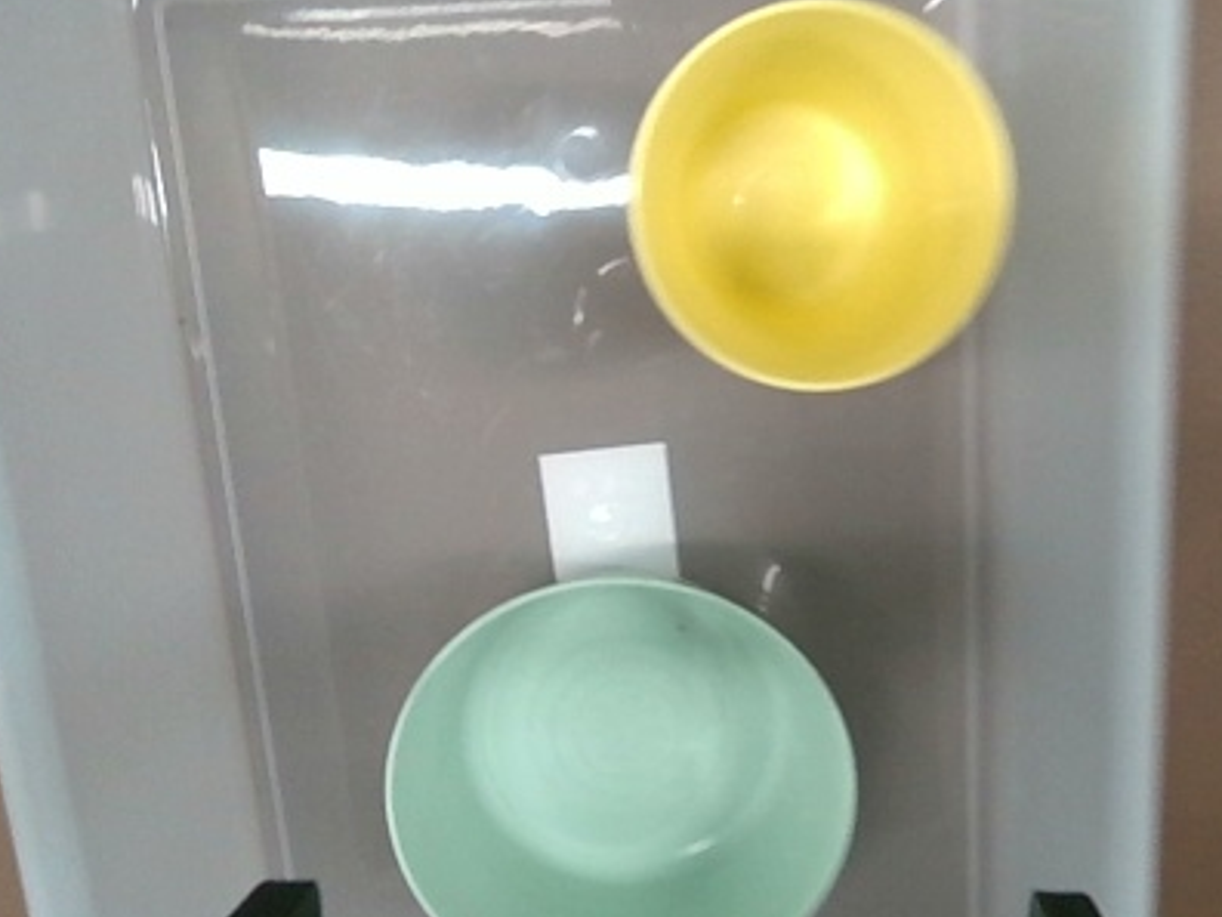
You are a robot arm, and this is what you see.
- If I pad the canvas so the yellow cup ends up centred, which side needs no padding, right or left? Answer in JSON.
- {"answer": "left"}
- To slide the yellow cup away from the centre of the photo, which side of it should I push, right or left? Answer in JSON.
- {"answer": "left"}
